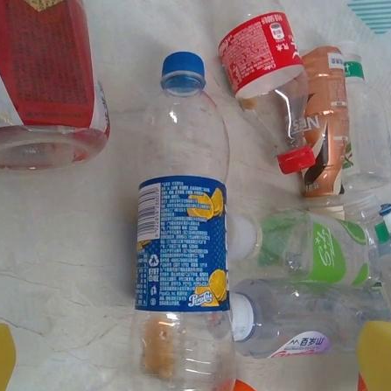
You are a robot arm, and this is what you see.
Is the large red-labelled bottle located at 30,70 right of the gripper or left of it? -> Left, as far as I can tell.
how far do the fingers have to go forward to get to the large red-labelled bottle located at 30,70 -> Around 3.8 inches forward.
